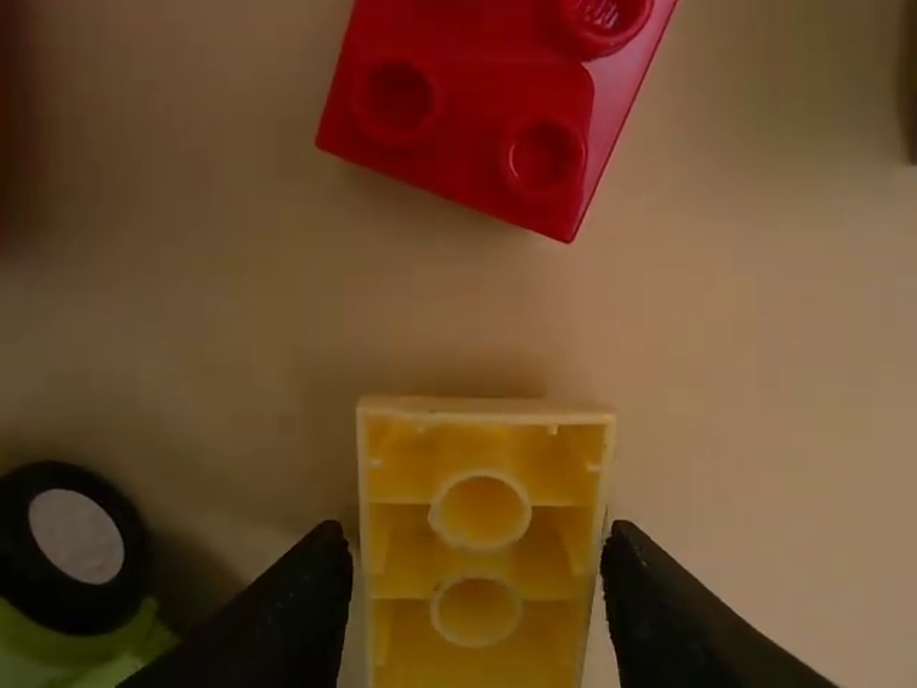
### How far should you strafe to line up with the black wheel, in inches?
2.3 in left

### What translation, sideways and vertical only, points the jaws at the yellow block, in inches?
0.0 in right / 0.4 in up

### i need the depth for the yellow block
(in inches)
~3.3 in

